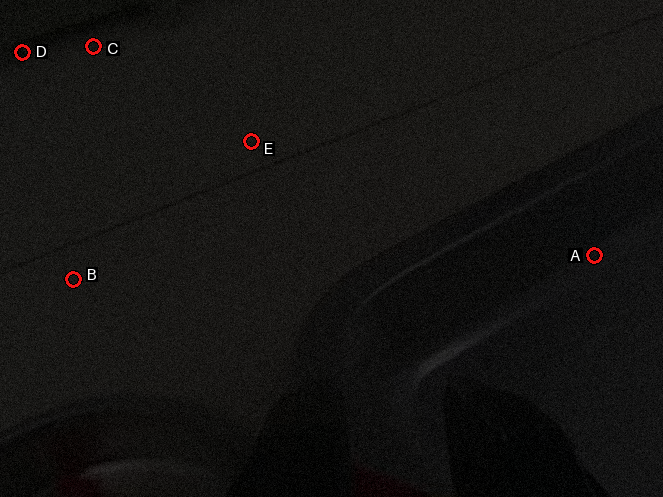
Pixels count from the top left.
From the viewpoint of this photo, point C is 14.9 inches away.
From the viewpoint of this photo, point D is 14.9 inches away.
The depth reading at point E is 12.5 inches.
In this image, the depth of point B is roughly 10.4 inches.
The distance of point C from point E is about 4.5 inches.
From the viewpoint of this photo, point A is 10.1 inches away.
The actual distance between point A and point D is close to 11.0 inches.
